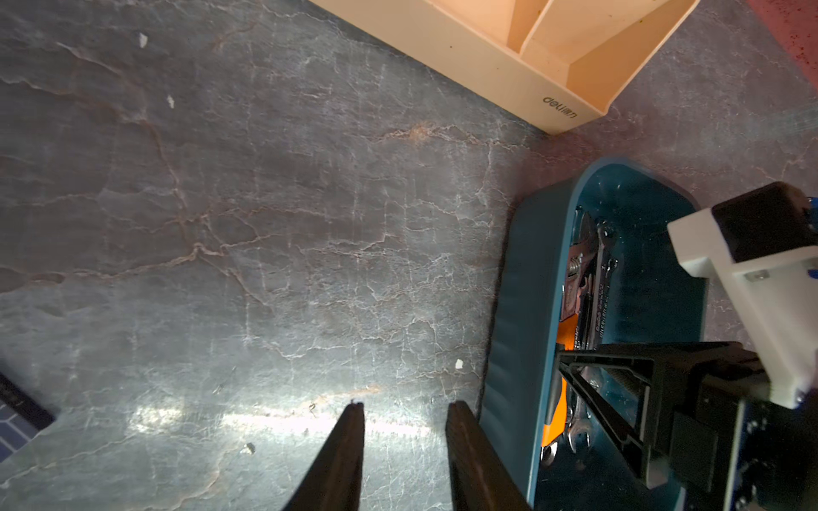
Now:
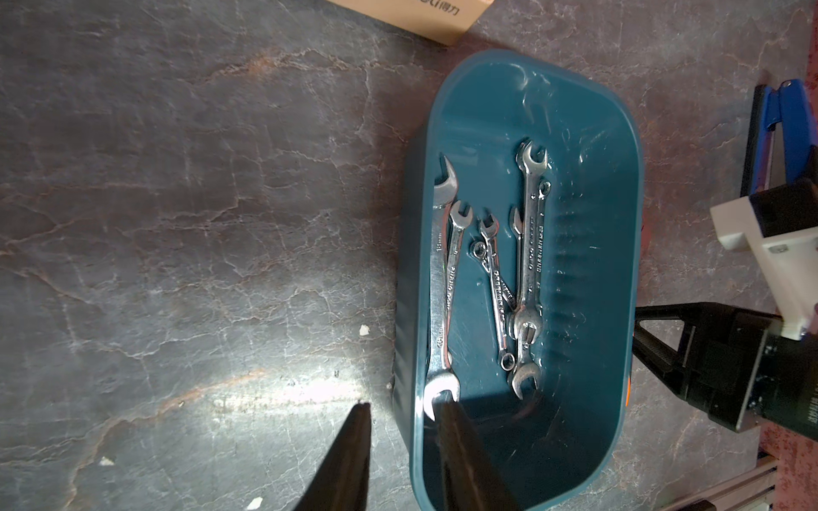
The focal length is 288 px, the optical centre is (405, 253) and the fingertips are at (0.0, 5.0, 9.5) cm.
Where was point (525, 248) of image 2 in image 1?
[593, 311]
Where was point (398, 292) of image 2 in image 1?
[494, 333]
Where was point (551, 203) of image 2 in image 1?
[617, 276]
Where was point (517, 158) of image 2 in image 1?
[593, 232]
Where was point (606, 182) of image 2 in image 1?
[671, 264]
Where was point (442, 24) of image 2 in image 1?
[558, 122]
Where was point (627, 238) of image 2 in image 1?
[694, 318]
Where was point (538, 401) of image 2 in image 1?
[594, 459]
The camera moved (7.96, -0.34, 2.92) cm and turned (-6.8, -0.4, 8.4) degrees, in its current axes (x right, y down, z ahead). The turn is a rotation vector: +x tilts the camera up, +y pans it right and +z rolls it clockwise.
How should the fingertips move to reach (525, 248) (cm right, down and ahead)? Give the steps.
Match in image 1: (593, 311)
Lens distortion: small
With the camera's turn undone = (593, 311) rotated by (6.8, 0.4, -8.4) degrees = (598, 249)
Parallax in x = 598 − 525 = 73 px
Pixels from centre = 598 − 405 = 193 px
Depth = (focal length × move right − pixels from centre × move ahead) / parallax = (288 × 7.96 − 193 × 2.92) / 73 = (2292.48 − 563.56) / 73 = 1728.92 / 73 = 23.7 cm
Right of the camera = (x − centre x) × depth / focal length = (525 − 405) × 23.7 / 288 = 9.9 cm
Down from the camera = (y − centre y) × depth / focal length = (248 − 253) × 23.7 / 288 = -0.4 cm
Offset = (right, down, depth) − fingertips = (9.9, -0.4, 23.7) − (0.0, 5.0, 9.5) = (9.9, -5.4, 14.2) cm
Between the fingers? no
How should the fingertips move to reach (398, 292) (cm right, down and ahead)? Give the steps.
Match in image 1: (494, 333)
Lens distortion: small
With the camera's turn undone = (494, 333) rotated by (6.8, 0.4, -8.4) degrees = (502, 284)
Parallax in x = 502 − 398 = 104 px
Pixels from centre = 502 − 405 = 97 px
Depth = (focal length × move right − pixels from centre × move ahead) / parallax = (288 × 7.96 − 97 × 2.92) / 104 = (2292.48 − 283.24) / 104 = 2009.24 / 104 = 19.3 cm
Right of the camera = (x − centre x) × depth / focal length = (398 − 405) × 19.3 / 288 = -0.5 cm
Down from the camera = (y − centre y) × depth / focal length = (292 − 253) × 19.3 / 288 = 2.6 cm
Offset = (right, down, depth) − fingertips = (-0.5, 2.6, 19.3) − (0.0, 5.0, 9.5) = (-0.5, -2.4, 9.8) cm
Between the fingers? no
